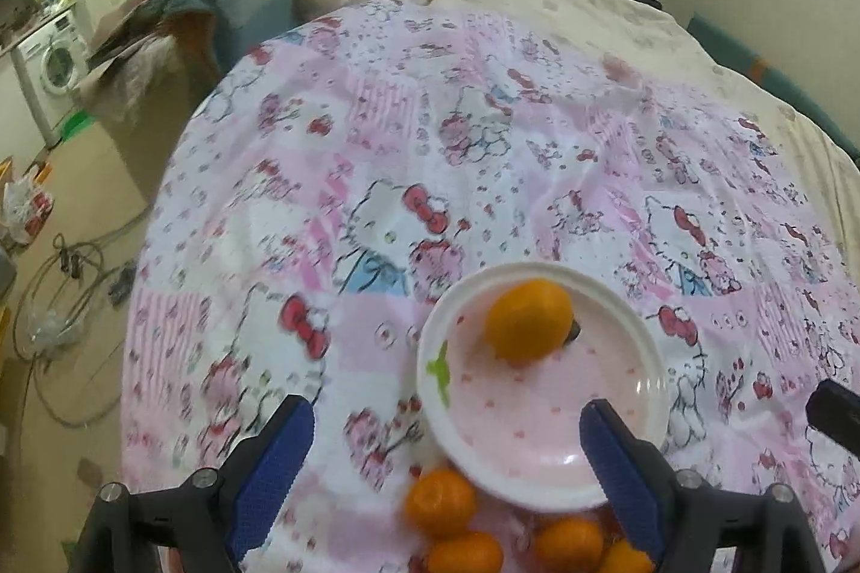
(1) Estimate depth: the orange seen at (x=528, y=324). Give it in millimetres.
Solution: ~247 mm
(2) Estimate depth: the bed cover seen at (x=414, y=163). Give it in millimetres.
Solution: ~369 mm
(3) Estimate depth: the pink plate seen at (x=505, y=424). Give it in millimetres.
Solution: ~252 mm
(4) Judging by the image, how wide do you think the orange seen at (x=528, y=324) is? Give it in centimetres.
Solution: ~6.7 cm
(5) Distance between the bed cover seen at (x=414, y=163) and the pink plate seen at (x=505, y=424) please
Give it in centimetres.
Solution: ~27.0 cm
